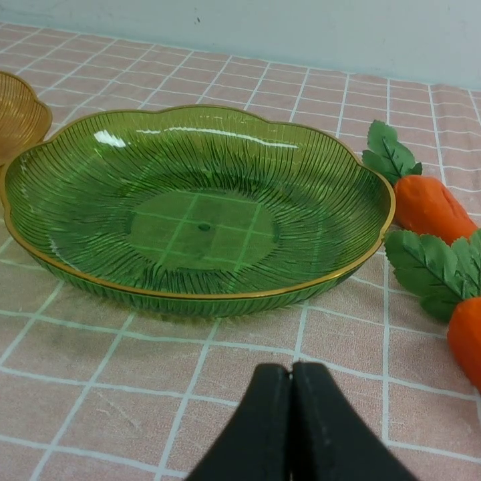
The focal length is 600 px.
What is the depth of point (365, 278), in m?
0.386
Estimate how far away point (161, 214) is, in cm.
42.7
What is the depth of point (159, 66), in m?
0.678
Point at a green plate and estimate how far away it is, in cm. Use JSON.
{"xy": [202, 211], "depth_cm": 43.5}
